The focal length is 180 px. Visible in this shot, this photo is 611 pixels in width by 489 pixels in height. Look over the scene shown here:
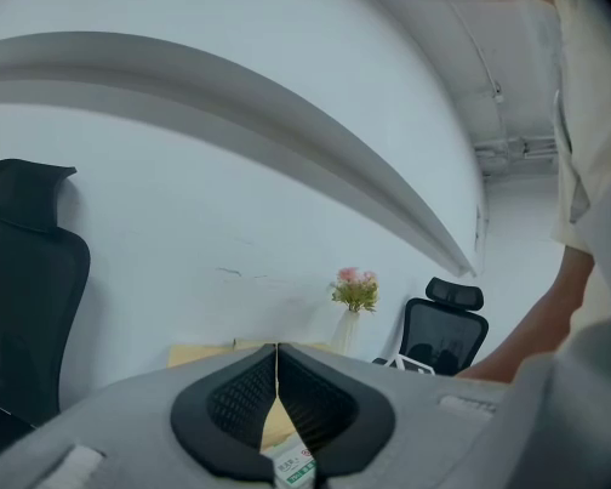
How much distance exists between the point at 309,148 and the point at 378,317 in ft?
3.014

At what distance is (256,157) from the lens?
1.735 ft

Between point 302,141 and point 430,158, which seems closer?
point 302,141

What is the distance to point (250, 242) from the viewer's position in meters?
0.539

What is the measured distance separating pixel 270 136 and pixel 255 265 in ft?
1.395

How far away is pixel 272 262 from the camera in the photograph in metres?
0.584

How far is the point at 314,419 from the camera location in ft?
0.212

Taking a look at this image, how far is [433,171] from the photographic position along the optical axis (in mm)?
908

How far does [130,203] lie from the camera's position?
34.3 centimetres

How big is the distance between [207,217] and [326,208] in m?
0.425

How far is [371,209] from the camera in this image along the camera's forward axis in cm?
84.7

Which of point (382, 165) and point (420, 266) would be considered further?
point (420, 266)

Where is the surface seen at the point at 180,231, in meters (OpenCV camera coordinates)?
(-0.336, -0.040, 0.423)

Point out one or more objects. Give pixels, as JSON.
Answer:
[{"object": "pack", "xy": [296, 481]}]

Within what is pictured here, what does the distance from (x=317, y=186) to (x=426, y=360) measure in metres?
1.148

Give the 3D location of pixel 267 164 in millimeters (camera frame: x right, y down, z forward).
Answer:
(-117, -258, 551)

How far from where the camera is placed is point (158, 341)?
1.275ft

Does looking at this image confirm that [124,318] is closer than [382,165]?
Yes
